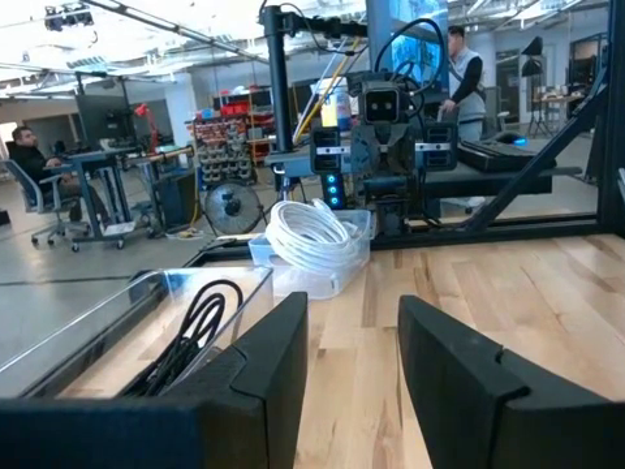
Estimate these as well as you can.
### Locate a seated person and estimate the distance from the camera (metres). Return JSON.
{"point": [25, 141], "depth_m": 3.6}

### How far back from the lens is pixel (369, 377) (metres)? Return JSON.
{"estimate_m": 0.3}

